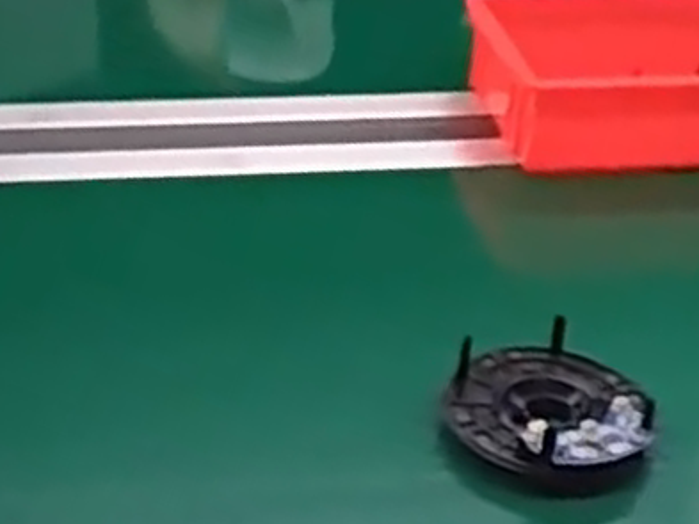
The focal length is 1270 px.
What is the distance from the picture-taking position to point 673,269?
3.619 feet

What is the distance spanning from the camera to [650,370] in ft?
3.79

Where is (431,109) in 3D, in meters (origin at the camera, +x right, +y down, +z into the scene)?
(0.066, -0.124, 1.031)

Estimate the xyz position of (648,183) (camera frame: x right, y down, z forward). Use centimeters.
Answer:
(23.9, -6.3, 103.7)

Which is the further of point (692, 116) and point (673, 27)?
point (673, 27)

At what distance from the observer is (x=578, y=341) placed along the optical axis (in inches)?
44.76

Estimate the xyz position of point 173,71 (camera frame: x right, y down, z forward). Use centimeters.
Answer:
(-27.6, -29.9, 197.4)

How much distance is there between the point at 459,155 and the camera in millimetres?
955

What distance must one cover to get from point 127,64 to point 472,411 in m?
1.25

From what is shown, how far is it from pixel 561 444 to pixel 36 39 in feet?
3.93

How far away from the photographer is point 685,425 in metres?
1.19

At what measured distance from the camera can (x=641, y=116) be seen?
90.9cm

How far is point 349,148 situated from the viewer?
98.0 centimetres

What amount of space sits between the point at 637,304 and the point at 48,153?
519mm

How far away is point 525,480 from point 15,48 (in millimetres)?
1195

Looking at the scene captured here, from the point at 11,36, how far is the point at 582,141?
0.94 meters

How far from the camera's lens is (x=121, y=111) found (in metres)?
1.02

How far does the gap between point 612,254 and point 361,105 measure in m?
0.25

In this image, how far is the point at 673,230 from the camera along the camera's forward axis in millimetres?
1076

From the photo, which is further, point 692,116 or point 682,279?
point 682,279
